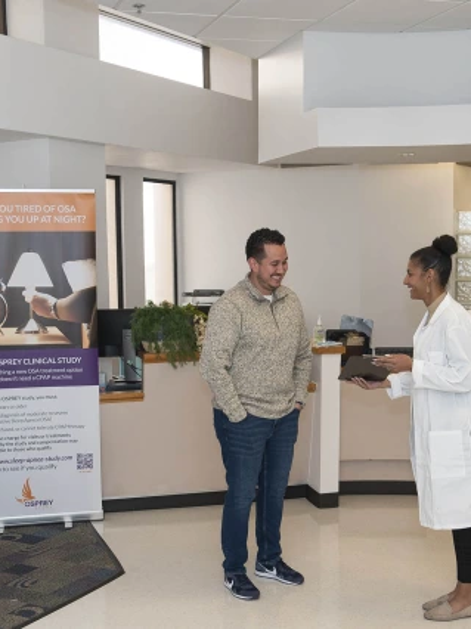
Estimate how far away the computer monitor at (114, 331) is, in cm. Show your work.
Edges: (115, 308), (115, 355)
True size ≈ 35.1 cm
Size in pixels = 355 - 308 = 47 px
Focal length ≈ 830 px
Distance from the camera = focal length × true size / size in pixels = 830 × 35.1 / 47 = 619.9 cm
